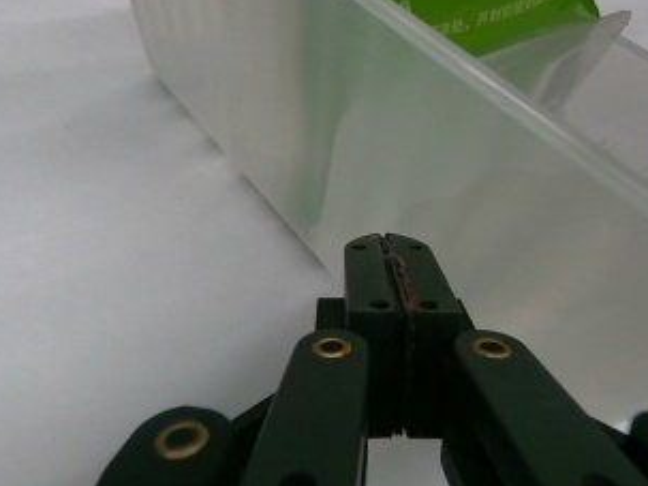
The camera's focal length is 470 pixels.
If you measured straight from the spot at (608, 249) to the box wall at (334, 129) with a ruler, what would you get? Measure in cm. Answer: 6.9
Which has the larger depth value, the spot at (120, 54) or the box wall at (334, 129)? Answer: spot at (120, 54)
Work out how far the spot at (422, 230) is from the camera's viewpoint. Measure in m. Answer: 0.097
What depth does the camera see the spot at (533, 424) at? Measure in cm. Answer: 5.4
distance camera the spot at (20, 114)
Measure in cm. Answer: 18.6
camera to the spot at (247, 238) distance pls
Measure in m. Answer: 0.161
